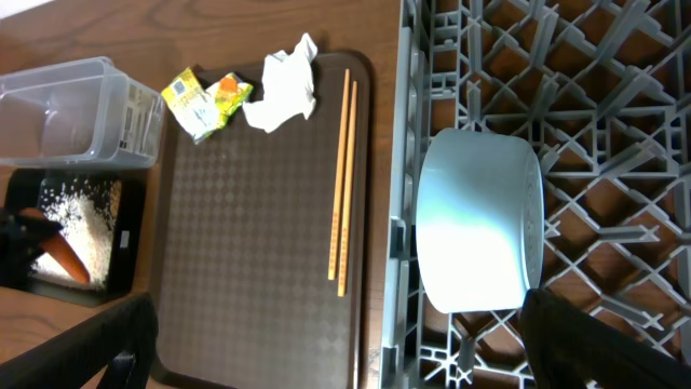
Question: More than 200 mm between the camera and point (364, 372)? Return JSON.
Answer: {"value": true}

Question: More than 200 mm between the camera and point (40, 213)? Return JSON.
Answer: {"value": true}

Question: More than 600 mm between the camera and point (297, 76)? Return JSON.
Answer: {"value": false}

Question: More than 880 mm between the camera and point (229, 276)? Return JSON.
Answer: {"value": false}

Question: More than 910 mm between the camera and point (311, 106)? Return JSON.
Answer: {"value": false}

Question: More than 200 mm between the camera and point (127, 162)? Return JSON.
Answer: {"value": true}

